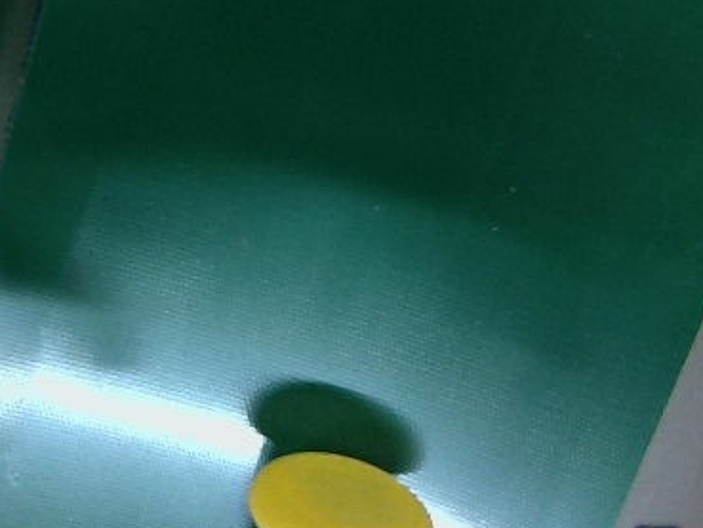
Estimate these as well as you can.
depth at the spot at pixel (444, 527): 198 millimetres
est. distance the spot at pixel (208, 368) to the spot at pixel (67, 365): 30 millimetres
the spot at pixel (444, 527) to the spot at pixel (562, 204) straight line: 74 millimetres
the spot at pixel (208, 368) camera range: 187 millimetres
